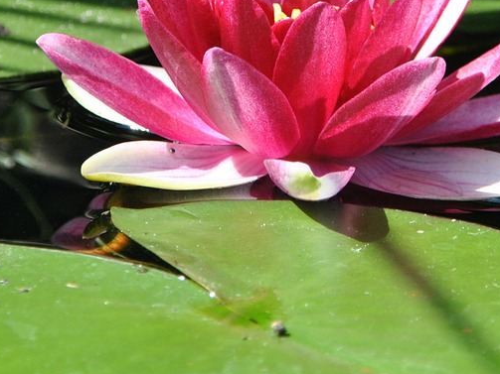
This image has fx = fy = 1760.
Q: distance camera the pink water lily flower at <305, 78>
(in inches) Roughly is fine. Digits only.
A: 15
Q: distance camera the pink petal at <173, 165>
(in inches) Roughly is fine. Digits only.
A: 16
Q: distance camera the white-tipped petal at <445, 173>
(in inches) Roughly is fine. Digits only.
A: 16
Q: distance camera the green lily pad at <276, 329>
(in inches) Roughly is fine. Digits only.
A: 13
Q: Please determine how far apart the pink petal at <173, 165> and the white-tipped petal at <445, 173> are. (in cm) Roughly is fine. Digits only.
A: 6
